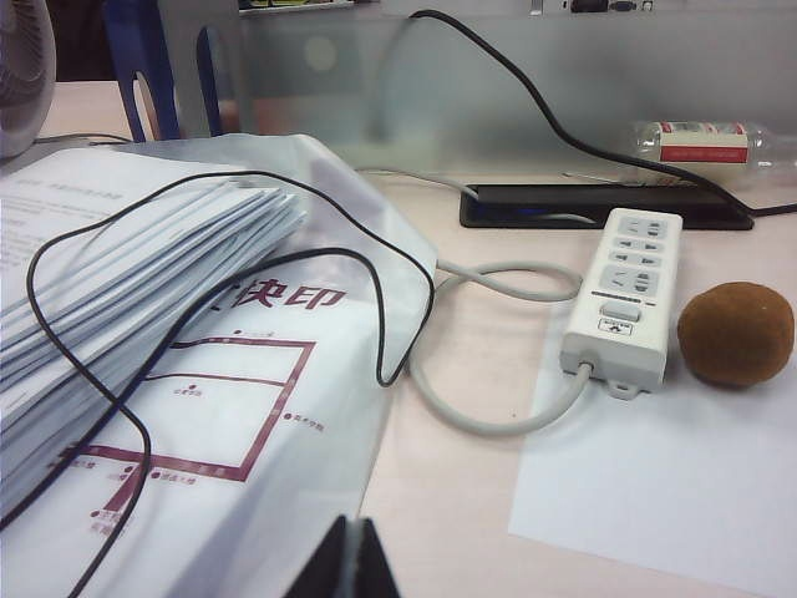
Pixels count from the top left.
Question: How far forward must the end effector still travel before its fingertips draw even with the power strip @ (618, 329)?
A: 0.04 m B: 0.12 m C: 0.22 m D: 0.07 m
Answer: C

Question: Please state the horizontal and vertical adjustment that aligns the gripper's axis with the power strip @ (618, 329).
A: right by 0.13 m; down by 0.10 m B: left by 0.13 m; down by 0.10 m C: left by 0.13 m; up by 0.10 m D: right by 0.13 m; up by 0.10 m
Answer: A

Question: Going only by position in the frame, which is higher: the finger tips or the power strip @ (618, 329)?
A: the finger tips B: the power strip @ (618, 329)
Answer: B

